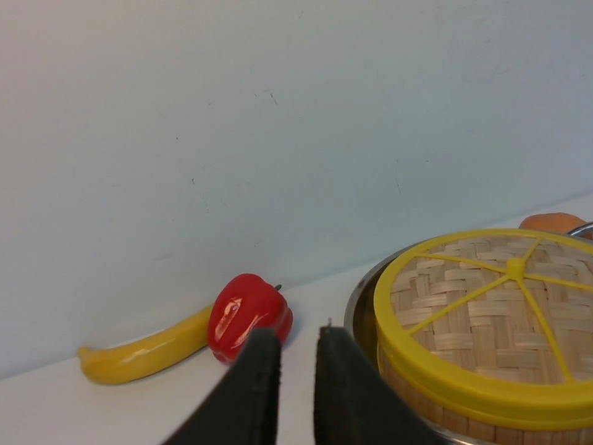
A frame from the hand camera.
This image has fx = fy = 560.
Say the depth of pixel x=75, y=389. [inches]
Roughly 21.5 inches.
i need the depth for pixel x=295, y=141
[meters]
Roughly 0.574 meters.
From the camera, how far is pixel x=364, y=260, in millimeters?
Roughly 669 millimeters.
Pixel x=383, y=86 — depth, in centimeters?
Roughly 58.1 centimeters.
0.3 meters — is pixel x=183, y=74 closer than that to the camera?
No.
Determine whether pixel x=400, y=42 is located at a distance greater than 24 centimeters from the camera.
Yes.
